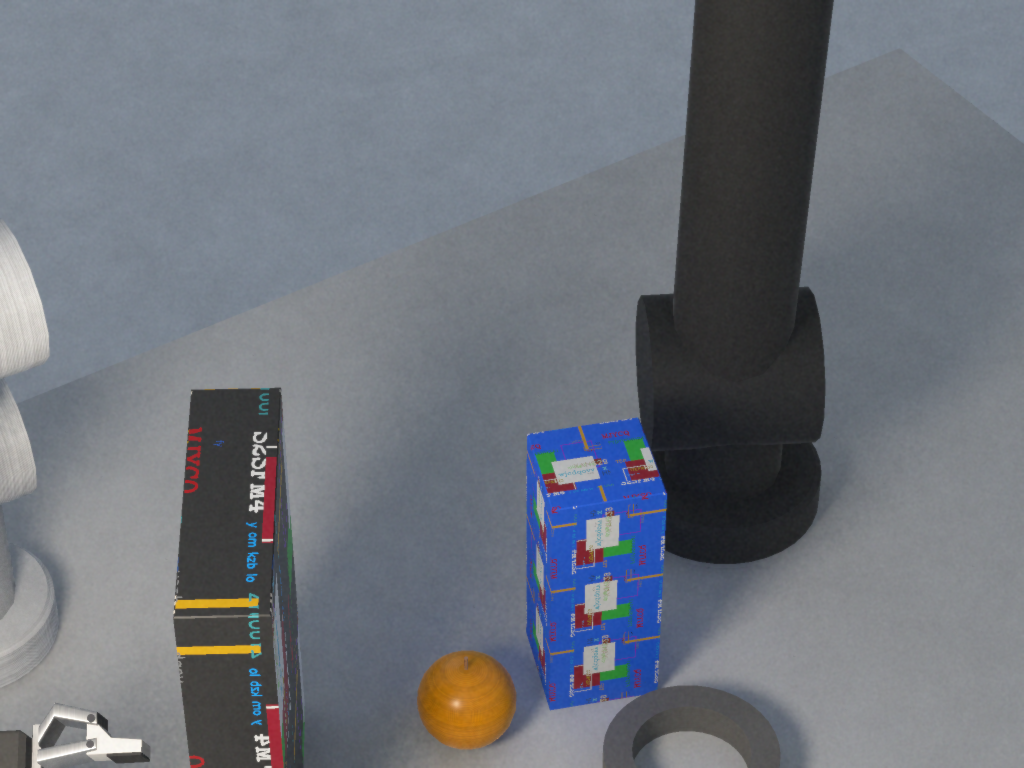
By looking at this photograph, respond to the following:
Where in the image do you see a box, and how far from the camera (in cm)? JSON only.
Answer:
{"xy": [594, 562], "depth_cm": 179.5}

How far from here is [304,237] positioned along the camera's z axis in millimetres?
3688

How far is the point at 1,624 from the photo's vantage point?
74.40 inches

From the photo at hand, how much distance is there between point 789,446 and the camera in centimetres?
201.7

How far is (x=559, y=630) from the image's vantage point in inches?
72.01

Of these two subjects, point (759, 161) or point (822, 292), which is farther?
point (822, 292)

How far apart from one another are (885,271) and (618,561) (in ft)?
1.683

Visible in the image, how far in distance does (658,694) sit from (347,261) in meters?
1.854

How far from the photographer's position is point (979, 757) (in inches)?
72.79

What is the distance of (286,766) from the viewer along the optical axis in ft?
5.445

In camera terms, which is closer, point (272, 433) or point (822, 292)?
point (272, 433)

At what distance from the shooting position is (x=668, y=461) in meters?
1.986

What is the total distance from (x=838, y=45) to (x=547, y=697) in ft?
7.456

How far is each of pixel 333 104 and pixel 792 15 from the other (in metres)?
2.287

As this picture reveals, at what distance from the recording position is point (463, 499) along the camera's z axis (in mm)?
2028

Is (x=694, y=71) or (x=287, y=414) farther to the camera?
(x=287, y=414)

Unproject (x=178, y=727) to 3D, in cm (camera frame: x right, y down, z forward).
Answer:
(-21.8, 22.5, 186.9)

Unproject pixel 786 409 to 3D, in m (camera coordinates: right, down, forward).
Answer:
(0.183, 0.017, 1.905)
